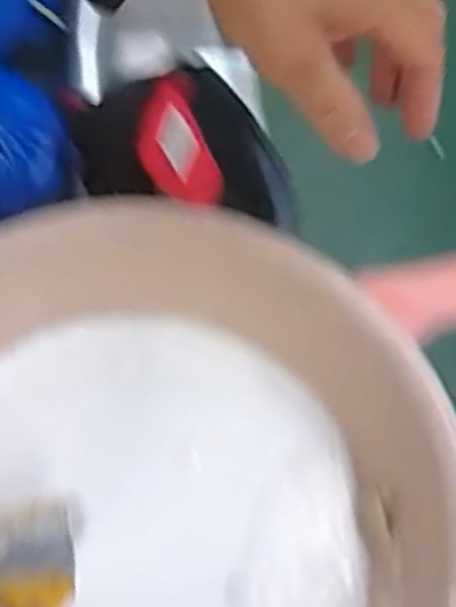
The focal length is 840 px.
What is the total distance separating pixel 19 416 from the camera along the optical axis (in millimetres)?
473

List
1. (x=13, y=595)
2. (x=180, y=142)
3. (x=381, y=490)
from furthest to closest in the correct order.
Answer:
(x=180, y=142) → (x=381, y=490) → (x=13, y=595)

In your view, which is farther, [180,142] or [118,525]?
[180,142]

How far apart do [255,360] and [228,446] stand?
5.0 cm

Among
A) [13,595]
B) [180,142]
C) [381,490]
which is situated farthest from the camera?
[180,142]

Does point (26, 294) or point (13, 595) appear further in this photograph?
point (26, 294)

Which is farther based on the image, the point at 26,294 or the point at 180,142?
the point at 180,142

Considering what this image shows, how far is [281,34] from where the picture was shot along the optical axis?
0.351 m

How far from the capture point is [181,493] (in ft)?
1.502

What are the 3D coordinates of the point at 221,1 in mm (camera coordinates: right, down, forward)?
(-4, -120, 353)

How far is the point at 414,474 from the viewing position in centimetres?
41.1

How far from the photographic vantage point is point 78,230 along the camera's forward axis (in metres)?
0.437

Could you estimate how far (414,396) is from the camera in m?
0.412

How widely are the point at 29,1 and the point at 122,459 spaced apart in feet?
1.031

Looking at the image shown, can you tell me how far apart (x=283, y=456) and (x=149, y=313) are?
111 mm

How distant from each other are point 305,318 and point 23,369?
0.166 metres

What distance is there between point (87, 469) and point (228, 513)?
83 mm

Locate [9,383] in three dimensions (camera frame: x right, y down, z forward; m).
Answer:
(-0.127, 0.047, 0.477)

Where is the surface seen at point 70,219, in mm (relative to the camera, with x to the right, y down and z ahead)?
(-82, -42, 433)

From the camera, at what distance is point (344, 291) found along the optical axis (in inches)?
16.71

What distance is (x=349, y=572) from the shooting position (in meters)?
0.434

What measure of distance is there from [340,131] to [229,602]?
0.241 m

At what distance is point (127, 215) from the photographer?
0.437m
